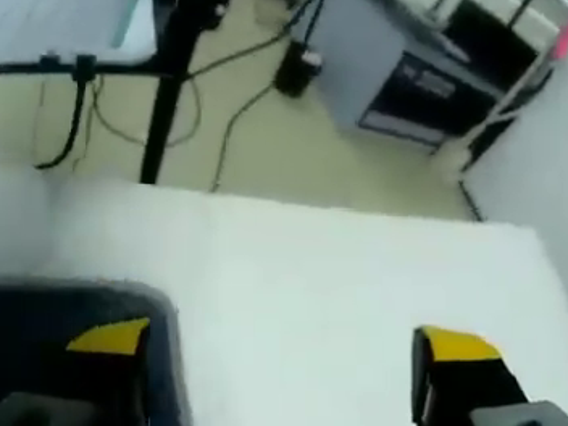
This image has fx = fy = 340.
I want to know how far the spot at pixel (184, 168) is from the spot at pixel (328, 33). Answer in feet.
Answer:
4.6
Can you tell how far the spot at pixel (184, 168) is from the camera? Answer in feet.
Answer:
4.3
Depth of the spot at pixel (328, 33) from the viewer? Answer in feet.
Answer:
6.6
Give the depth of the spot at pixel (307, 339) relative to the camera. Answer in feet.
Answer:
0.9
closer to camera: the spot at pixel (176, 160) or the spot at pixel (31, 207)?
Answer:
spot at pixel (31, 207)
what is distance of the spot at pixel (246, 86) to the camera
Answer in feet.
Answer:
6.1
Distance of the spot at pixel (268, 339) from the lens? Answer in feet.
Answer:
0.9
